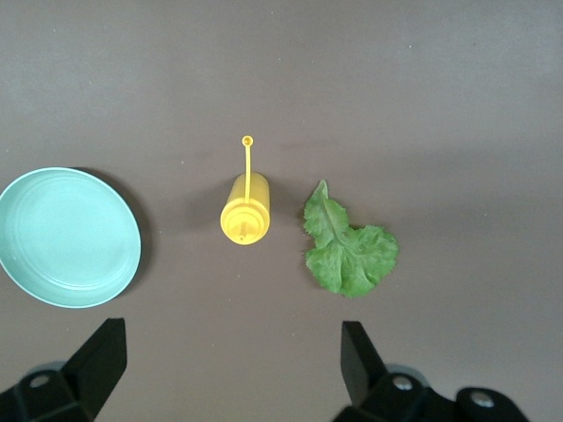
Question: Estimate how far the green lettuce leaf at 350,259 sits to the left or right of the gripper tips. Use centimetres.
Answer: 13.5 right

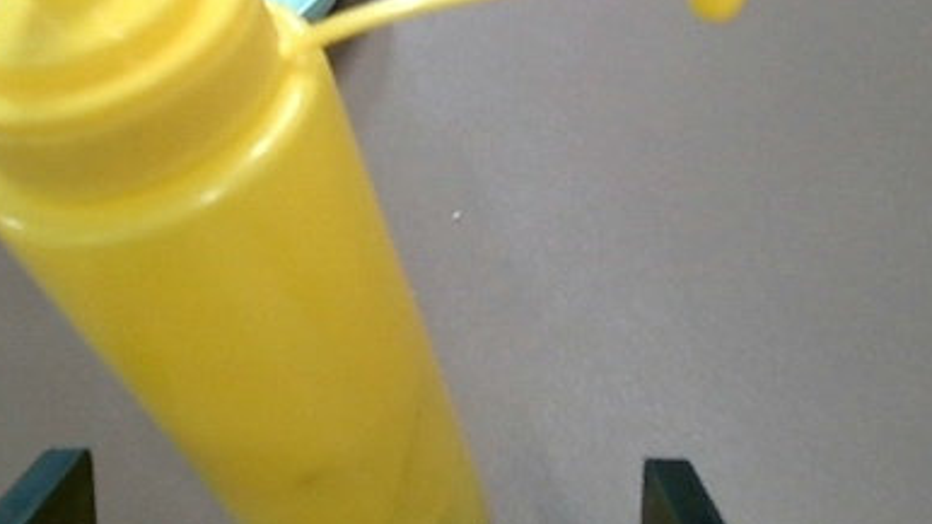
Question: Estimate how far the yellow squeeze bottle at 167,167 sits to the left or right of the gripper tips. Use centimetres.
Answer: 1.9 left

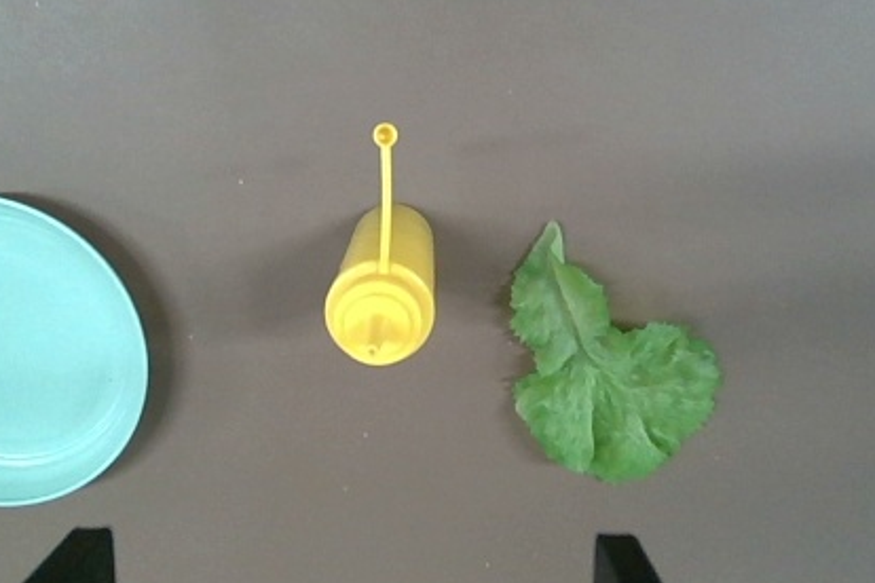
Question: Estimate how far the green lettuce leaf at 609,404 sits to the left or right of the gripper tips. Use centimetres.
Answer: 13.3 right

